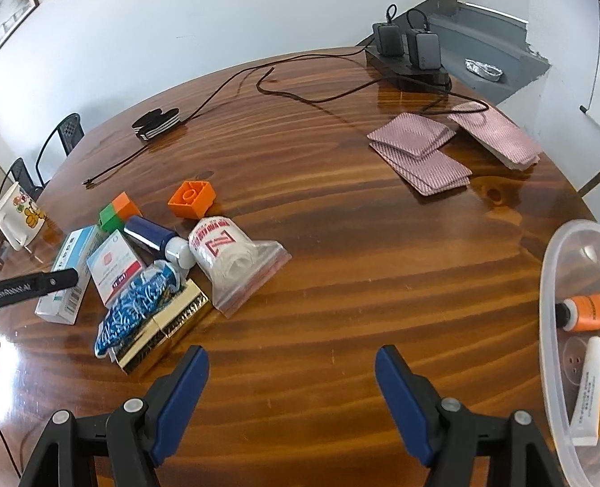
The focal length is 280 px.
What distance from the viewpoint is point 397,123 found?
29.0 cm

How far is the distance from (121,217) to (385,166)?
26.3 centimetres

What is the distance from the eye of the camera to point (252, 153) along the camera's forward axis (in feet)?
0.968

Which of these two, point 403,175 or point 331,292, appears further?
point 403,175

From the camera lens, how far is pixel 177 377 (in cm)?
8.2

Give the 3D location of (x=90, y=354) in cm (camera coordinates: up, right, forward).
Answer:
(-8.9, -18.1, 17.2)

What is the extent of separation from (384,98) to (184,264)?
34.5 cm

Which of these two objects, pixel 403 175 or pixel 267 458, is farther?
pixel 403 175

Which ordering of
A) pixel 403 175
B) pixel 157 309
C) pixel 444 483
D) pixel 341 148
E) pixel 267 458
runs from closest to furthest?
pixel 444 483
pixel 267 458
pixel 157 309
pixel 403 175
pixel 341 148

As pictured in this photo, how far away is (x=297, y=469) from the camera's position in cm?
11.1

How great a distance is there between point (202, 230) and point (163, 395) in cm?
12.3

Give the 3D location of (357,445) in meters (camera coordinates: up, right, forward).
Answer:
(-0.106, 0.032, 0.116)

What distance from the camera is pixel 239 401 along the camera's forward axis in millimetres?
140

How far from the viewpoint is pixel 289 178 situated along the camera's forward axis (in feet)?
0.839

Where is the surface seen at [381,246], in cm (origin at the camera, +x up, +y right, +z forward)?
(-0.1, 5.8, 19.3)

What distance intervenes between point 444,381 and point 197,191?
0.818 ft

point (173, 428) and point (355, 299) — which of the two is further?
point (355, 299)

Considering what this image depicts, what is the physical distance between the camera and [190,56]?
1422mm

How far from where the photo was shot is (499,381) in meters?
0.119

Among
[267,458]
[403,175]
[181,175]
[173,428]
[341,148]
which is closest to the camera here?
[173,428]

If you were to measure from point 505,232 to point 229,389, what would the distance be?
0.783 ft

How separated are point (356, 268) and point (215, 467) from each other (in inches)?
6.20

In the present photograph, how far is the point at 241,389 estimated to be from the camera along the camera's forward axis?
0.145m
